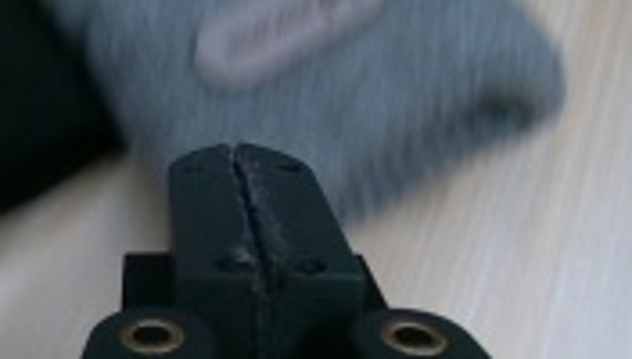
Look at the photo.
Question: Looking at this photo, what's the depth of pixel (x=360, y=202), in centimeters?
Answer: 16.5 cm

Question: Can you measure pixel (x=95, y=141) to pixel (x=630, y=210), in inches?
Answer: 4.7 in

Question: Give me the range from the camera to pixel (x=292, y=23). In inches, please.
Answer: 6.3 in

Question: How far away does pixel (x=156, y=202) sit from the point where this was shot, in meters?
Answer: 0.162 m

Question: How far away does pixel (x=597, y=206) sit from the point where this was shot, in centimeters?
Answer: 18.6 cm

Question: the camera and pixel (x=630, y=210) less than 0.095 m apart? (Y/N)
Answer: N

